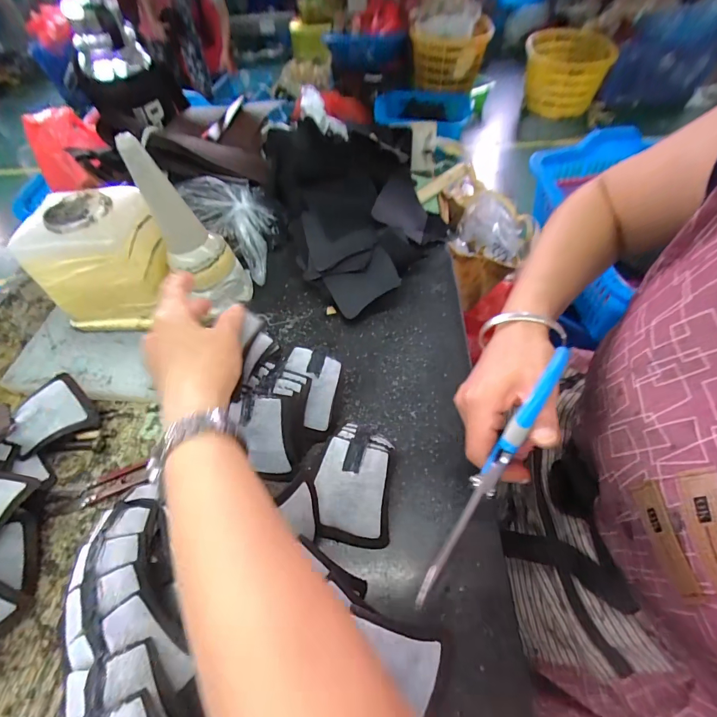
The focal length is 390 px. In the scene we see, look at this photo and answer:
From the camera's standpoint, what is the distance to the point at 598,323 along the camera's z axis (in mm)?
765

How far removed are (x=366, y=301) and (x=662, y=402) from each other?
11.39 inches

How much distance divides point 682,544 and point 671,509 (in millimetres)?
17

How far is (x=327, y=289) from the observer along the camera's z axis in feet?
1.496

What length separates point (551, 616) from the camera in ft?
1.204

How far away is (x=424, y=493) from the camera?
1.092 feet

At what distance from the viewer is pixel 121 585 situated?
27.4cm

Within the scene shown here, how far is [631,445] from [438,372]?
0.635 ft

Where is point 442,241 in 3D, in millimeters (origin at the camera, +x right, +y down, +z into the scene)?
(117, -163, 539)

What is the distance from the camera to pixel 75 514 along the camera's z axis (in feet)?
1.197

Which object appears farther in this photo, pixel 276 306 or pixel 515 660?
pixel 276 306

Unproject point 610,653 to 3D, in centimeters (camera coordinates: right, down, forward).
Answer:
(20.6, 24.1, 31.4)

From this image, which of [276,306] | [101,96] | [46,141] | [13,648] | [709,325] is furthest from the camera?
[46,141]

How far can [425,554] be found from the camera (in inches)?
12.00

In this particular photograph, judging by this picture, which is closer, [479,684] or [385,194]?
[479,684]

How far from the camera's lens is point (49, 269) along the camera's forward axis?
394mm

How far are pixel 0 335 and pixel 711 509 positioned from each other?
63.9 cm

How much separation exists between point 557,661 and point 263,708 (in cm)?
36.1

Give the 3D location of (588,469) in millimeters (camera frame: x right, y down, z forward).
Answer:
(191, 92, 321)

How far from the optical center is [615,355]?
27.3 cm

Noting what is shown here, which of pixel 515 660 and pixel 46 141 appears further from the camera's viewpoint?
pixel 46 141

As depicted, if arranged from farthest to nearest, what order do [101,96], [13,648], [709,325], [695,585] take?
[101,96], [13,648], [709,325], [695,585]

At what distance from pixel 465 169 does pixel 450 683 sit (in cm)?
75.7
